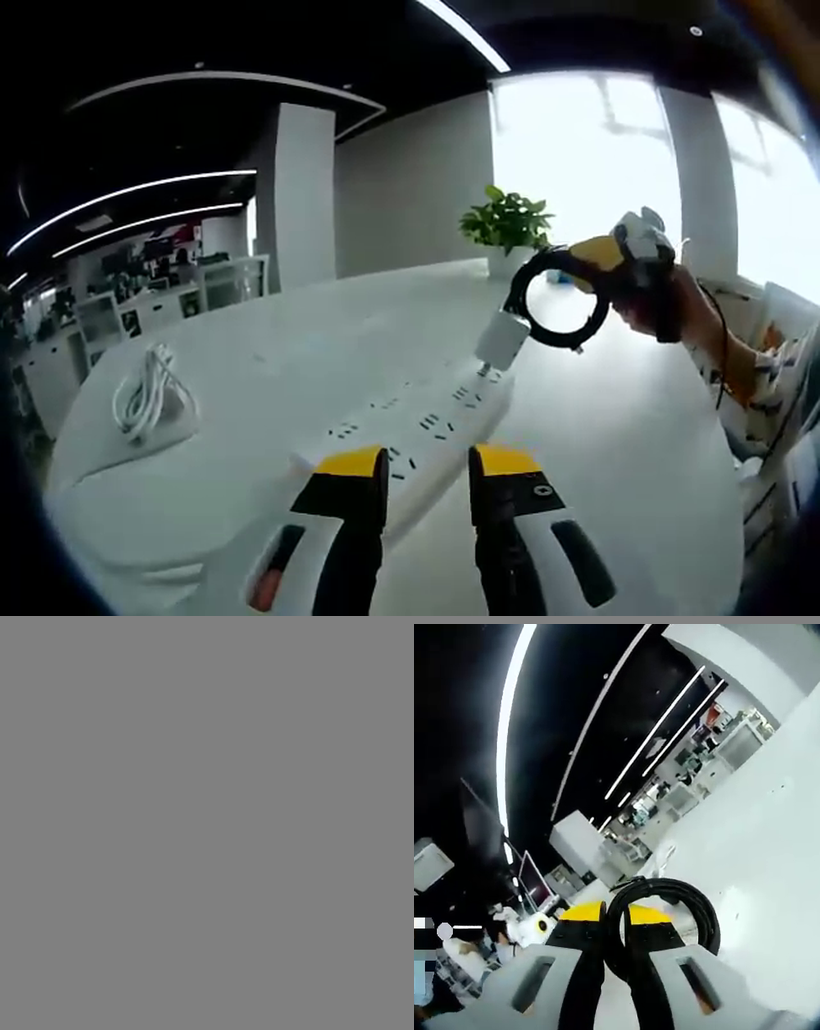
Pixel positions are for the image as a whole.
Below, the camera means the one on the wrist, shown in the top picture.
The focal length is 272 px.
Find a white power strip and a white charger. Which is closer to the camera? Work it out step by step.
White power strip: at (429, 417), depth ≈ 19.2 cm
White charger: at (503, 340), depth ≈ 22.3 cm
Compare the depths: 19.2 < 22.3
Closer to the camera: white power strip
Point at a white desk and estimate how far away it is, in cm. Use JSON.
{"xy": [640, 436], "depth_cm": 17.1}
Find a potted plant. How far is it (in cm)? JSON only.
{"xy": [506, 225], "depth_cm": 89.5}
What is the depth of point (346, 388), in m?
0.283
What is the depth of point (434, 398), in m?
0.213
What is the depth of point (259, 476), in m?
0.152
